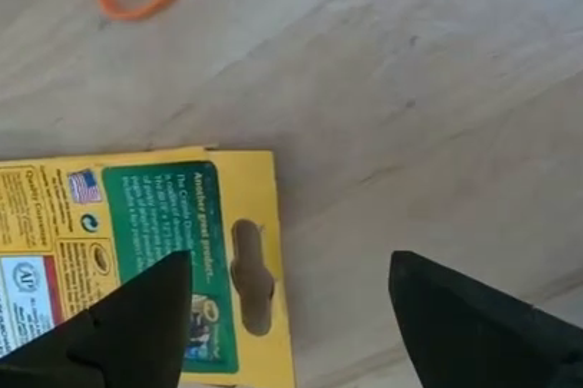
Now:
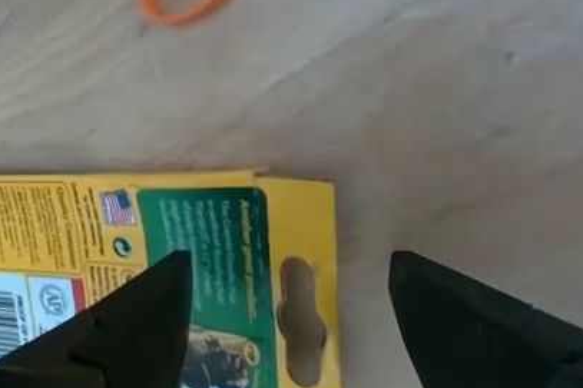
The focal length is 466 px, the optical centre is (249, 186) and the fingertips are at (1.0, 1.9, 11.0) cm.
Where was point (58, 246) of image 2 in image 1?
[29, 227]
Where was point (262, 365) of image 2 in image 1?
[221, 320]
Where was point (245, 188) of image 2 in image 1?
[198, 161]
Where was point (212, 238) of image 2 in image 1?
[171, 208]
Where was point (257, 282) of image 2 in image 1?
[212, 245]
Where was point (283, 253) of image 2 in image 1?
[234, 216]
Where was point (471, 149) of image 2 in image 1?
[389, 121]
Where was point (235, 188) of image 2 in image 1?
[189, 162]
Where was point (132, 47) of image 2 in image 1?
[93, 41]
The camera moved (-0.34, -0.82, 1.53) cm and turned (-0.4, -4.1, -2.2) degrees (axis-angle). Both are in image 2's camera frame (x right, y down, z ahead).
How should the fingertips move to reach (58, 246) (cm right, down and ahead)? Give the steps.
Match in image 1: (29, 227)
Lens distortion: small
Without the rotation = (29, 227) rotated by (0.4, 4.1, 2.2) degrees = (67, 215)
Shift in y = 215 - 246 = -31 px
Pixels from centre = 215 - 186 = 29 px
Depth = (focal length * move down - pixels from centre * move ahead) / shift = (466 * (-0.82) - 29 * 1.53) / (-31) = (-382.12 - 44.37) / (-31) = -426.49 / (-31) = 13.8 cm
Right of the camera = (x - centre x) * depth / focal length = (58 - 249) * 13.8 / 466 = -5.7 cm
Down from the camera = (y - centre y) * depth / focal length = (246 - 186) * 13.8 / 466 = 1.8 cm
From the fingertips = (right, down, depth) - fingertips = (-5.7, 1.8, 13.8) - (1.0, 1.9, 11.0) = (-6.7, -0.1, 2.8) cm
Between the fingers? no
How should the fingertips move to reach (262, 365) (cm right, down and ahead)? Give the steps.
Match in image 1: (221, 320)
Lens distortion: small
Without the rotation = (221, 320) rotated by (0.4, 4.1, 2.2) degrees = (249, 316)
Shift in y = 316 - 365 = -49 px
Pixels from centre = 316 - 186 = 130 px
Depth = (focal length * move down - pixels from centre * move ahead) / shift = (466 * (-0.82) - 130 * 1.53) / (-49) = (-382.12 - 198.9) / (-49) = -581.02 / (-49) = 11.9 cm
Right of the camera = (x - centre x) * depth / focal length = (262 - 249) * 11.9 / 466 = 0.3 cm
Down from the camera = (y - centre y) * depth / focal length = (365 - 186) * 11.9 / 466 = 4.6 cm
From the fingertips = (right, down, depth) - fingertips = (0.3, 4.6, 11.9) - (1.0, 1.9, 11.0) = (-0.7, 2.7, 0.9) cm
Between the fingers? no
